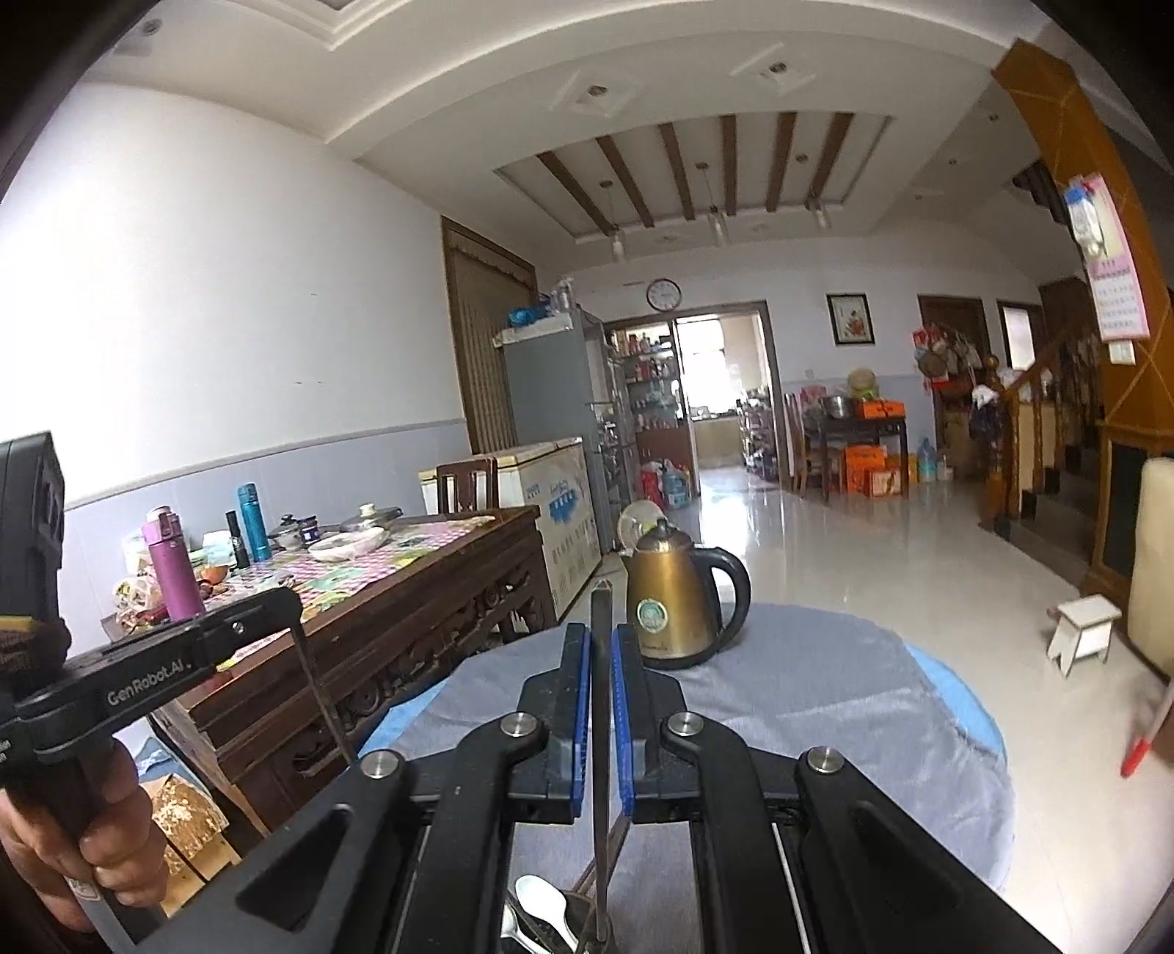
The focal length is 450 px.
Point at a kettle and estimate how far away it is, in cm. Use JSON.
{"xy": [674, 607], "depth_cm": 67.5}
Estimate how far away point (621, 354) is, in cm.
468.4
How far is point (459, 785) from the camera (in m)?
0.064
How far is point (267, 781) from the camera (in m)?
0.391
